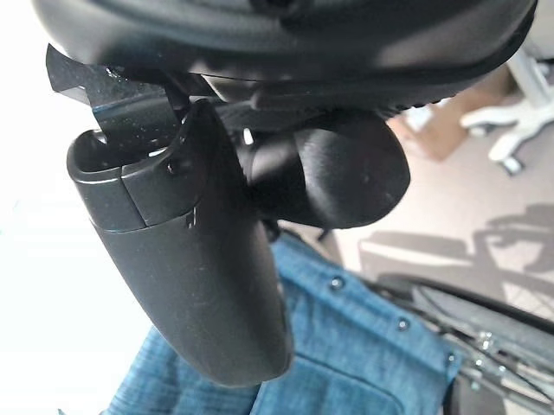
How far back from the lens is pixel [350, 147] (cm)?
About 7 centimetres from the camera.

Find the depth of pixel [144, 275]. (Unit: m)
Looks like 0.07 metres.

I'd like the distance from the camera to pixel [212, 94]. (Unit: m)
Roughly 0.06 metres.

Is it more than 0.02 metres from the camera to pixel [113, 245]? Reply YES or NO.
YES

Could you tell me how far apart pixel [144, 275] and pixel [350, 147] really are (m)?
Close to 0.06 metres.

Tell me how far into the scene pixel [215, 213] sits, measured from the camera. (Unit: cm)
Pixel [215, 213] sits about 6 centimetres away.

